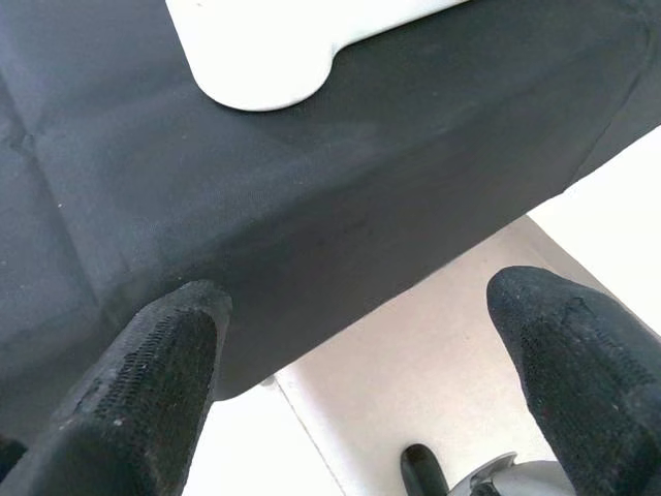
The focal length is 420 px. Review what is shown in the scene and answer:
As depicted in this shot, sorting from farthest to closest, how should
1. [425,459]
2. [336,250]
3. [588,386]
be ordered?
[425,459]
[336,250]
[588,386]

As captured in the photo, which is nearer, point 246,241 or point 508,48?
point 246,241

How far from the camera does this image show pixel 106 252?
0.154m

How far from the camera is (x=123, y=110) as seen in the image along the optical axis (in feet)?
0.624

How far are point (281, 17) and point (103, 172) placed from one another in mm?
95

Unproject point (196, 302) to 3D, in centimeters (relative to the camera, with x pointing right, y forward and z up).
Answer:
(-2.8, 8.5, -1.1)

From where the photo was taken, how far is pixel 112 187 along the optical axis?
16.8cm

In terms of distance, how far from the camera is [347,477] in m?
0.736

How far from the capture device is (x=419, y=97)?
20.4 centimetres

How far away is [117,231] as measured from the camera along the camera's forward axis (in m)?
0.158

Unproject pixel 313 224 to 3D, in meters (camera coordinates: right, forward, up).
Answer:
(-0.009, 0.185, 0.010)

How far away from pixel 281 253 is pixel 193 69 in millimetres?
92

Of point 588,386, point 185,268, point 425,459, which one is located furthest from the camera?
point 425,459

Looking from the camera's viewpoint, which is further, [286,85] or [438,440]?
[438,440]

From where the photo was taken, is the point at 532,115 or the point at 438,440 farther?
the point at 438,440

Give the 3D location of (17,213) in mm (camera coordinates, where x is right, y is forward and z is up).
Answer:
(-122, 161, 13)

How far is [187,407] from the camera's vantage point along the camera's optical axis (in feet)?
0.239

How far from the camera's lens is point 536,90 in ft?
0.726

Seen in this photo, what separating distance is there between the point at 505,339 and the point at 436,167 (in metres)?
0.132

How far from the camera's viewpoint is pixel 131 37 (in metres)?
0.216

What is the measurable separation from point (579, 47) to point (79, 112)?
0.852 ft

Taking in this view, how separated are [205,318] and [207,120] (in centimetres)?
13.1
